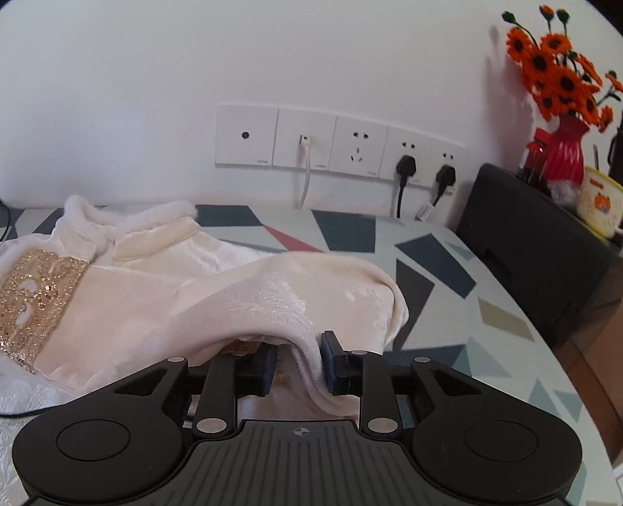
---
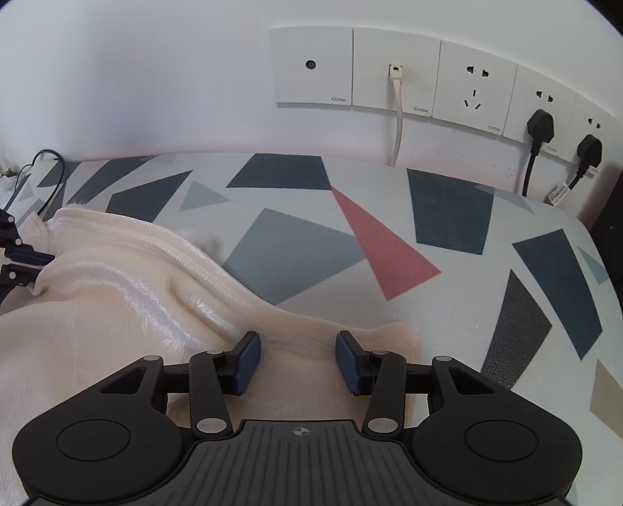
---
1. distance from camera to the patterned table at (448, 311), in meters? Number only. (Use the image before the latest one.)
0.295
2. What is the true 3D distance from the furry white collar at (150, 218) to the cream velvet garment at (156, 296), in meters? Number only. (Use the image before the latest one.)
0.114
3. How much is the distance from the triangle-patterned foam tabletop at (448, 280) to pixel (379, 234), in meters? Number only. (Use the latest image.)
0.069
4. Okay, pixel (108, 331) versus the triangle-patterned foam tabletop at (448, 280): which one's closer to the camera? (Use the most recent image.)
pixel (108, 331)
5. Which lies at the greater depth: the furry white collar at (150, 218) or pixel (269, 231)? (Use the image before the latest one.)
pixel (269, 231)
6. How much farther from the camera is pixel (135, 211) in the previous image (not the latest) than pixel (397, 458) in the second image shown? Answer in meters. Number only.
0.341
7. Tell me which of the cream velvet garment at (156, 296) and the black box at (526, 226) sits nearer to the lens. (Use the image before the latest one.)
cream velvet garment
